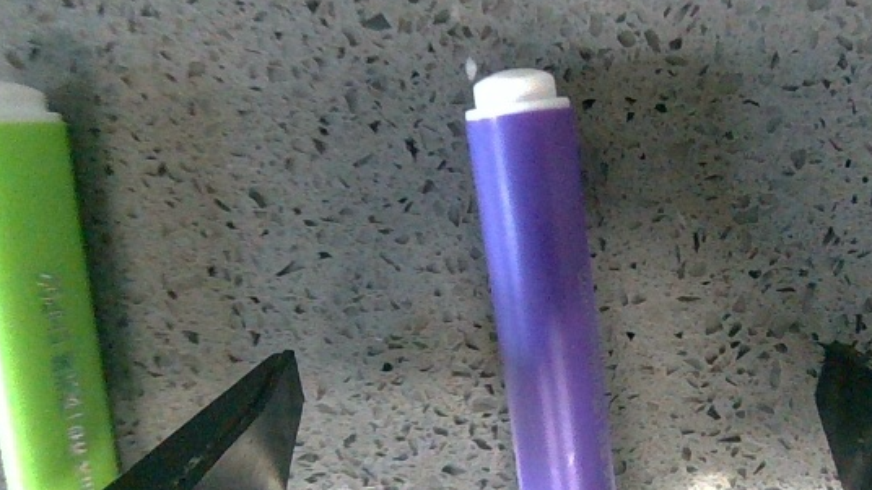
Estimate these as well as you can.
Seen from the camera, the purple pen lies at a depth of 9.6 centimeters.
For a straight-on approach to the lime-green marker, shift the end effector 8.0 centimeters left and 0.9 centimeters up.
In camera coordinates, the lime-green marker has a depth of 10.1 centimeters.
